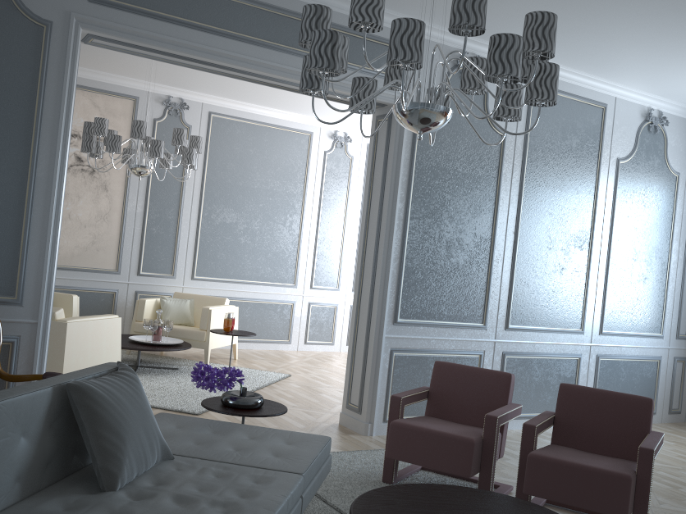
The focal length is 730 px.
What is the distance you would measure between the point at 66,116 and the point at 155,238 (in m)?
4.00

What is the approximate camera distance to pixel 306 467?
2668 millimetres

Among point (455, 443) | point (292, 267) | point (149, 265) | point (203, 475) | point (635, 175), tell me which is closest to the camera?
point (203, 475)

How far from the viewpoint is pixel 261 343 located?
27.4 ft

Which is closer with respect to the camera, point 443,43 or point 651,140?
point 443,43

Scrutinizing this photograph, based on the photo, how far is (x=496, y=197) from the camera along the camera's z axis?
17.2 feet

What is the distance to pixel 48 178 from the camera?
3.70 metres

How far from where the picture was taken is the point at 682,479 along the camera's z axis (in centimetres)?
452

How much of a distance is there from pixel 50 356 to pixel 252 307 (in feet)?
11.9

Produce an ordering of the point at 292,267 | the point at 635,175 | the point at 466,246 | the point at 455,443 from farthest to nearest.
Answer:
1. the point at 292,267
2. the point at 635,175
3. the point at 466,246
4. the point at 455,443

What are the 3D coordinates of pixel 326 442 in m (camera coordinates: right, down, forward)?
(-0.07, 0.78, 3.06)

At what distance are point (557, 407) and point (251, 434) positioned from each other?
1601 millimetres

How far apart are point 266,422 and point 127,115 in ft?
13.2

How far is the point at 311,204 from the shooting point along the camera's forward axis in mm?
8595

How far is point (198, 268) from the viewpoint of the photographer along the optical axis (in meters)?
7.93

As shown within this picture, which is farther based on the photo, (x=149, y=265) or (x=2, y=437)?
(x=149, y=265)

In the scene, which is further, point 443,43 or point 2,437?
point 443,43

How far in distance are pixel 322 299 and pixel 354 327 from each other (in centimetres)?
378

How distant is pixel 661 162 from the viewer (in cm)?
617

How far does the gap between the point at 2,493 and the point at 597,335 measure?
16.1 ft

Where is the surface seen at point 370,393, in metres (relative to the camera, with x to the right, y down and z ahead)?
(0.18, 0.90, 4.79)

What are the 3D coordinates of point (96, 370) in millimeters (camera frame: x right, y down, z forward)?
(-838, 388, 2474)

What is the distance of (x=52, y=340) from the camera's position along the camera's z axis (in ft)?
15.6
